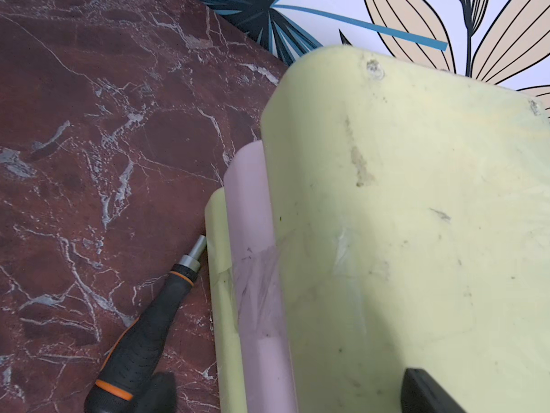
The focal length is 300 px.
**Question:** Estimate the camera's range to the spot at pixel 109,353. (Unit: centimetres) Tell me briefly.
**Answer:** Roughly 25.6cm from the viewpoint.

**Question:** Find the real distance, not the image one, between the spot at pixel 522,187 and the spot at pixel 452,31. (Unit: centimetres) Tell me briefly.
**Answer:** Close to 27.4cm.

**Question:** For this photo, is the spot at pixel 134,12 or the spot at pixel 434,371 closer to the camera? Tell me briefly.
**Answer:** Pretty sure it's the spot at pixel 434,371.

